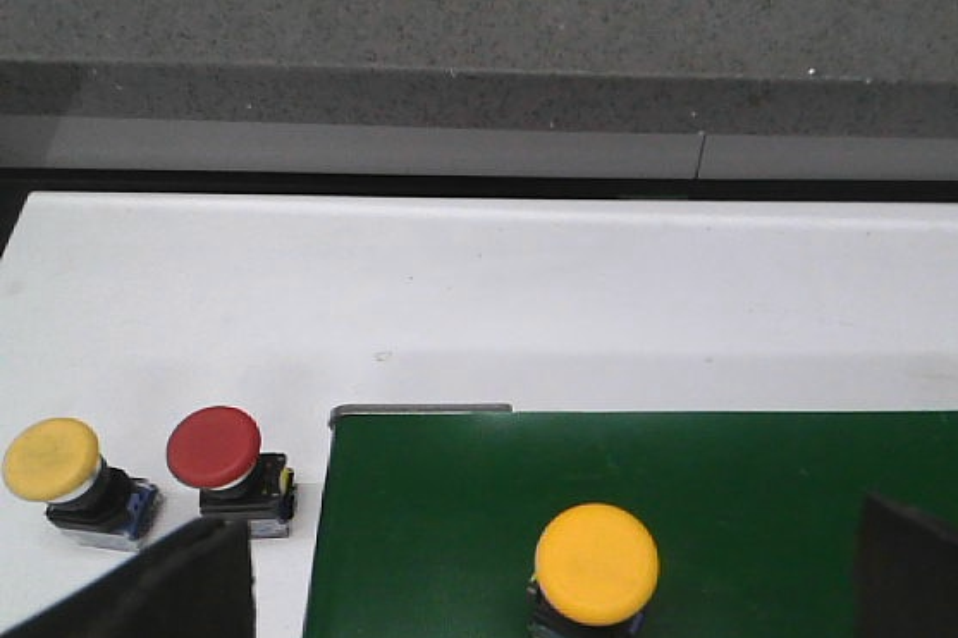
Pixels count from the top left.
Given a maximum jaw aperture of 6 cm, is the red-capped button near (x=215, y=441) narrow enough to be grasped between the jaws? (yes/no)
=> yes
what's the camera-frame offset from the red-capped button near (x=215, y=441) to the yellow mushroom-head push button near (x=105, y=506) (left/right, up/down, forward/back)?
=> 5.7 cm to the left, 3.1 cm down, 2.3 cm forward
